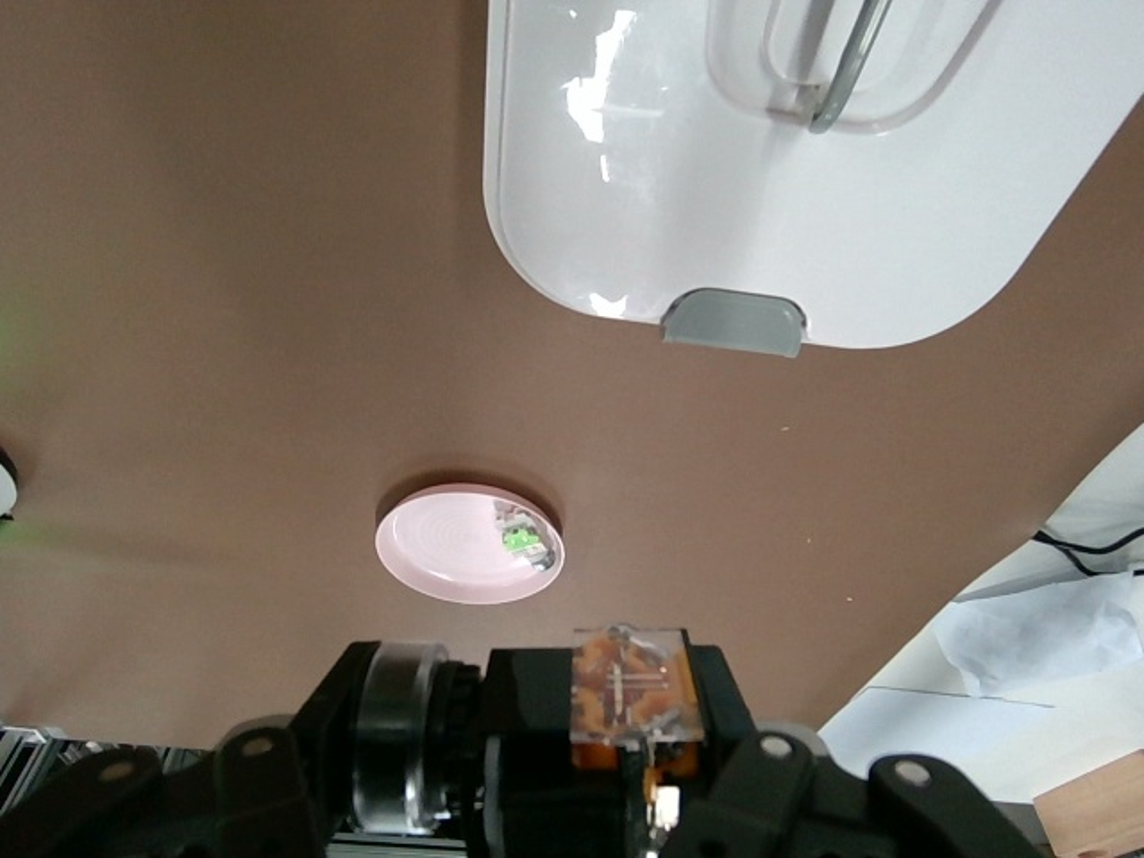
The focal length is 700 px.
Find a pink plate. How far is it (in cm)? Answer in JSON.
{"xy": [467, 544], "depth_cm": 68.4}
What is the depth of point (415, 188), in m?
0.430
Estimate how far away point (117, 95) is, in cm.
39.1
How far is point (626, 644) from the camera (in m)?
0.141
